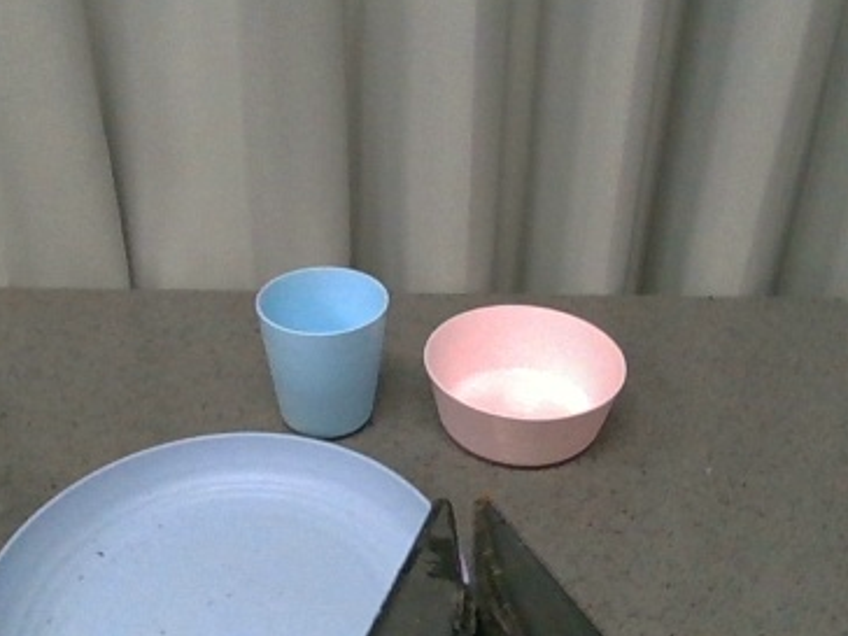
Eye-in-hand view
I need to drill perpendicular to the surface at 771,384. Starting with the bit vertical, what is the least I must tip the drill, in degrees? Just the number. 0
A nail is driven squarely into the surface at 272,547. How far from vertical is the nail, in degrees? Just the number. 1
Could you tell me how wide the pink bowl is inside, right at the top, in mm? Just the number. 115
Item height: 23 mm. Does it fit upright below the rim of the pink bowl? yes
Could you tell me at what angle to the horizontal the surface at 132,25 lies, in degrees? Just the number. 89
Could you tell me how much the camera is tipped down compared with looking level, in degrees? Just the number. 31
